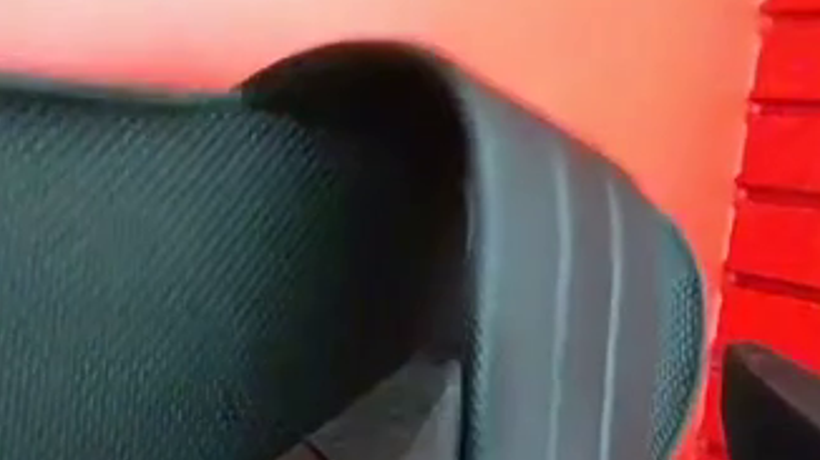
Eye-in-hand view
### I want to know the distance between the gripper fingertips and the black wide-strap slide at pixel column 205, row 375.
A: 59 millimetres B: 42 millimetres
A

